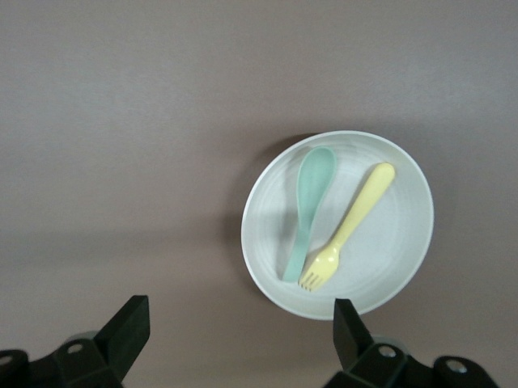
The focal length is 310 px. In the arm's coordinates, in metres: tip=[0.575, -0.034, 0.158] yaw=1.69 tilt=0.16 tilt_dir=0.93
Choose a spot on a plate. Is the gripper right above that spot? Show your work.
Plate: at (382, 255)
Going straight down, the gripper lands at: (233, 226)
Error right in the picture ≈ 0.165 m
Error up in the picture ≈ -0.042 m
Picture right, in the arm's axes = (cos(yaw), sin(yaw)) = (cos(1.69), sin(1.69)) = (-0.119, 0.993)
Picture up, in the arm's axes = (-sin(yaw), cos(yaw)) = (-0.993, -0.119)
Move = error right * picture right + error up * picture up = 0.165 * (-0.119, 0.993) + (-0.042) * (-0.993, -0.119) = (0.022, 0.169) m
Target = tip + move = (0.575, -0.034) + (0.022, 0.169) = (0.597, 0.135) m
Distance to move = sqrt(0.022^2 + 0.169^2) = 0.170 m
Lined up (within 0.02 m)? 0.170 >= 0.02, so no
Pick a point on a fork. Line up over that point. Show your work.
Fork: at (322, 268)
Going straight down, the gripper lands at: (233, 226)
Error right in the picture ≈ 0.093 m
Error up in the picture ≈ -0.049 m
Picture right, in the arm's axes = (cos(yaw), sin(yaw)) = (cos(1.69), sin(1.69)) = (-0.119, 0.993)
Picture up, in the arm's axes = (-sin(yaw), cos(yaw)) = (-0.993, -0.119)
Move = error right * picture right + error up * picture up = 0.093 * (-0.119, 0.993) + (-0.049) * (-0.993, -0.119) = (0.038, 0.098) m
Target = tip + move = (0.575, -0.034) + (0.038, 0.098) = (0.613, 0.064) m
Distance to move = sqrt(0.038^2 + 0.098^2) = 0.105 m
Already lined up (within 0.02 m)? 0.105 >= 0.02, so no
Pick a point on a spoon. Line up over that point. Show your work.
Spoon: at (317, 169)
Going straight down, the gripper lands at: (233, 226)
Error right in the picture ≈ 0.083 m
Error up in the picture ≈ 0.059 m
Picture right, in the arm's axes = (cos(yaw), sin(yaw)) = (cos(1.69), sin(1.69)) = (-0.119, 0.993)
Picture up, in the arm's axes = (-sin(yaw), cos(yaw)) = (-0.993, -0.119)
Move = error right * picture right + error up * picture up = 0.083 * (-0.119, 0.993) + 0.059 * (-0.993, -0.119) = (-0.068, 0.075) m
Target = tip + move = (0.575, -0.034) + (-0.068, 0.075) = (0.507, 0.041) m
Distance to move = sqrt((-0.068)^2 + 0.075^2) = 0.101 m
Already lined up (within 0.02 m)? 0.101 >= 0.02, so no
